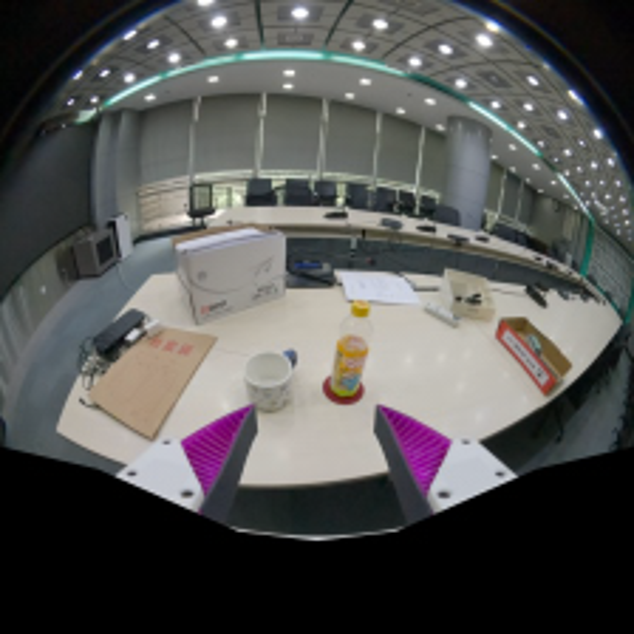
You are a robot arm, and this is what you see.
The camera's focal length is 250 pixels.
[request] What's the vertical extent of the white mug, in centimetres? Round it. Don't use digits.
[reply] eight centimetres
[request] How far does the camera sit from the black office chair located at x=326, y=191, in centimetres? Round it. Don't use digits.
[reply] four hundred ninety-two centimetres
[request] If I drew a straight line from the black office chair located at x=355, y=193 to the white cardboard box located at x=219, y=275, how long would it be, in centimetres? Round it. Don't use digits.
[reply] five hundred fourteen centimetres
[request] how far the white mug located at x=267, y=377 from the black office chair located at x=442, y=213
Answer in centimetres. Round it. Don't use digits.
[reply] three hundred eighty-five centimetres
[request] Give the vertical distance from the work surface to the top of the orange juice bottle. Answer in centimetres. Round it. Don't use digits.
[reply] twenty-one centimetres
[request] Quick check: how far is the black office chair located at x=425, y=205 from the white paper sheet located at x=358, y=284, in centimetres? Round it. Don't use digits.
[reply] six hundred thirty-four centimetres
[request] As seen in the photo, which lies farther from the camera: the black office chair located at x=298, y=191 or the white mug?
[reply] the black office chair
